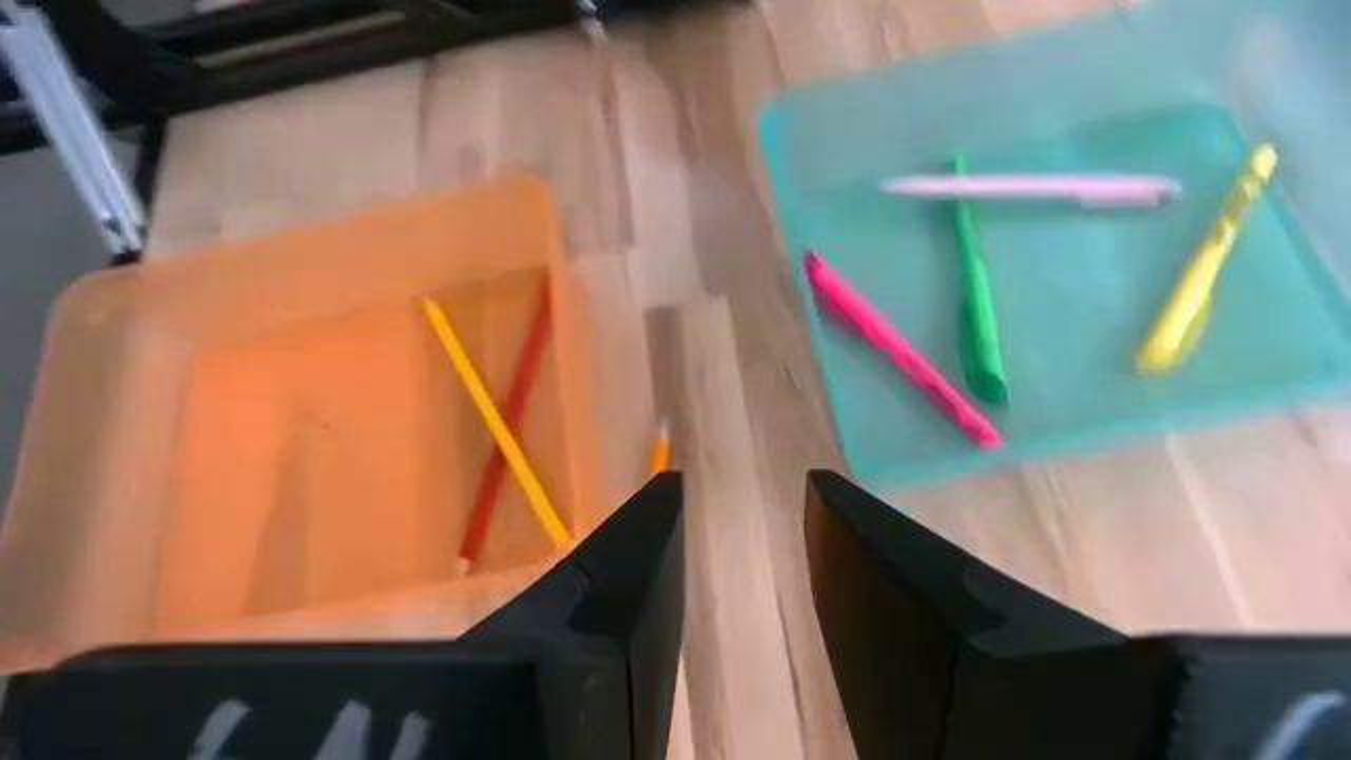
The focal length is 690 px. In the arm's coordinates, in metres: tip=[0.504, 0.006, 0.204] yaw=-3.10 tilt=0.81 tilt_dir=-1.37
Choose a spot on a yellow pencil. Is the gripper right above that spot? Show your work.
Yellow pencil: at (497, 423)
Spot straight below the gripper: (796, 626)
Gap right in the picture: about -0.141 m
Gap up in the picture: about 0.097 m
Picture right, in the arm's axes = (cos(yaw), sin(yaw)) = (cos(-3.10), sin(-3.10)) = (-0.999, -0.042)
Picture up, in the arm's axes = (-sin(yaw), cos(yaw)) = (0.042, -0.999)
Move = gap right * picture right + gap up * picture up = -0.141 * (-0.999, -0.042) + 0.097 * (0.042, -0.999) = (0.145, -0.091) m
Goal = tip + move = (0.504, 0.006) + (0.145, -0.091) = (0.649, -0.085) m
Distance to move = sqrt(0.145^2 + (-0.091)^2) = 0.171 m
Lined up (within 0.02 m)? 0.171 >= 0.02, so no
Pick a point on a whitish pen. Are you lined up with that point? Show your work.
Whitish pen: at (1031, 188)
Spot straight below the gripper: (796, 626)
Gap right in the picture: about 0.134 m
Gap up in the picture: about 0.208 m
Picture right, in the arm's axes = (cos(yaw), sin(yaw)) = (cos(-3.10), sin(-3.10)) = (-0.999, -0.042)
Picture up, in the arm's axes = (-sin(yaw), cos(yaw)) = (0.042, -0.999)
Move = gap right * picture right + gap up * picture up = 0.134 * (-0.999, -0.042) + 0.208 * (0.042, -0.999) = (-0.125, -0.213) m
Goal = tip + move = (0.504, 0.006) + (-0.125, -0.213) = (0.379, -0.207) m
Distance to move = sqrt((-0.125)^2 + (-0.213)^2) = 0.247 m
Lined up (within 0.02 m)? 0.247 >= 0.02, so no
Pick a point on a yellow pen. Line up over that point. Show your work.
Yellow pen: at (1204, 267)
Spot straight below the gripper: (796, 626)
Gap right in the picture: about 0.200 m
Gap up in the picture: about 0.153 m
Picture right, in the arm's axes = (cos(yaw), sin(yaw)) = (cos(-3.10), sin(-3.10)) = (-0.999, -0.042)
Picture up, in the arm's axes = (-sin(yaw), cos(yaw)) = (0.042, -0.999)
Move = gap right * picture right + gap up * picture up = 0.200 * (-0.999, -0.042) + 0.153 * (0.042, -0.999) = (-0.193, -0.161) m
Goal = tip + move = (0.504, 0.006) + (-0.193, -0.161) = (0.311, -0.155) m
Distance to move = sqrt((-0.193)^2 + (-0.161)^2) = 0.251 m
Lined up already (within 0.02 m)? 0.251 >= 0.02, so no
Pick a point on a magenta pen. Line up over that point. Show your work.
Magenta pen: at (893, 347)
Spot straight below the gripper: (796, 626)
Gap right in the picture: about 0.055 m
Gap up in the picture: about 0.125 m
Picture right, in the arm's axes = (cos(yaw), sin(yaw)) = (cos(-3.10), sin(-3.10)) = (-0.999, -0.042)
Picture up, in the arm's axes = (-sin(yaw), cos(yaw)) = (0.042, -0.999)
Move = gap right * picture right + gap up * picture up = 0.055 * (-0.999, -0.042) + 0.125 * (0.042, -0.999) = (-0.050, -0.127) m
Goal = tip + move = (0.504, 0.006) + (-0.050, -0.127) = (0.454, -0.121) m
Distance to move = sqrt((-0.050)^2 + (-0.127)^2) = 0.136 m
Lined up already (within 0.02 m)? 0.136 >= 0.02, so no
